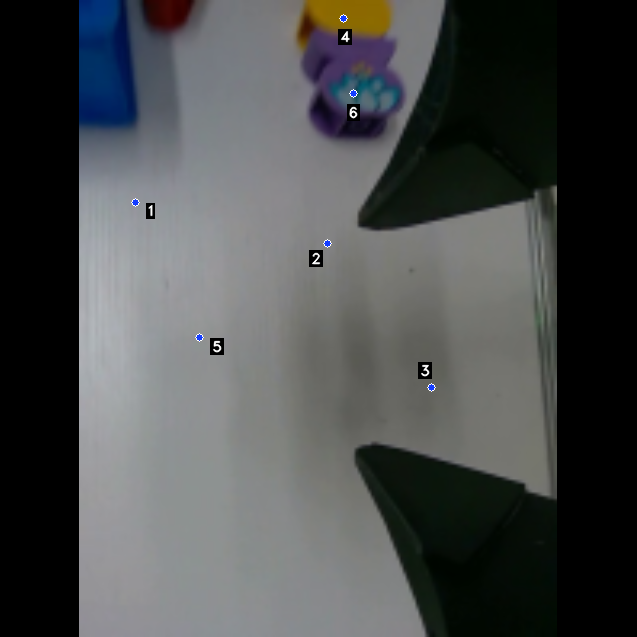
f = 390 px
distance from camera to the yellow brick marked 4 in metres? 0.26 meters
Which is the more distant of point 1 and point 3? point 3
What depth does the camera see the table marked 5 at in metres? 0.25 meters
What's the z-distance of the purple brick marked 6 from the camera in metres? 0.26 meters
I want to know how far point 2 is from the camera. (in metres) 0.28 meters
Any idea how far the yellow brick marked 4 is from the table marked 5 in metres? 0.24 meters
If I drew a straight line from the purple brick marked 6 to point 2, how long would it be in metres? 0.10 meters
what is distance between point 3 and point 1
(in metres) 0.24 meters
